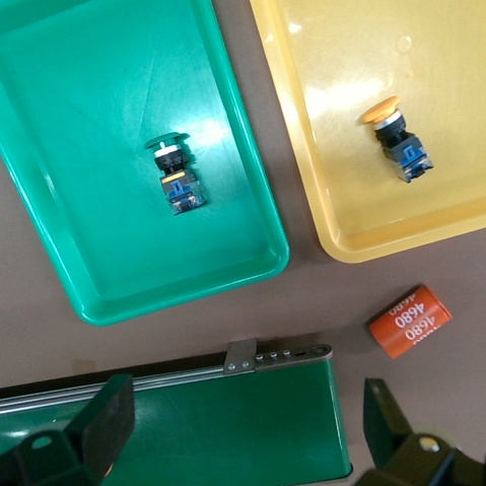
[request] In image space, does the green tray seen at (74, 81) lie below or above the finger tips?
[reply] above
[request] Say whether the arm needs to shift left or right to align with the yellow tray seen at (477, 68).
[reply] right
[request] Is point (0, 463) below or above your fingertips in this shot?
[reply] below
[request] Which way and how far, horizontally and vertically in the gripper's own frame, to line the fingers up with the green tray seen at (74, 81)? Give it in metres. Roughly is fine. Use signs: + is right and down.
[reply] (-0.19, -0.20)
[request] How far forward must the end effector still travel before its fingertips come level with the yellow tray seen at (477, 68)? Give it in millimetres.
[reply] 245
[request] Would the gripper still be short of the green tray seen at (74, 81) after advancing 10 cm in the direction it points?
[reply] yep
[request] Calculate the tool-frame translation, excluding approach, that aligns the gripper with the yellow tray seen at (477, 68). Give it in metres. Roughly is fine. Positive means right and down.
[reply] (0.21, -0.21)
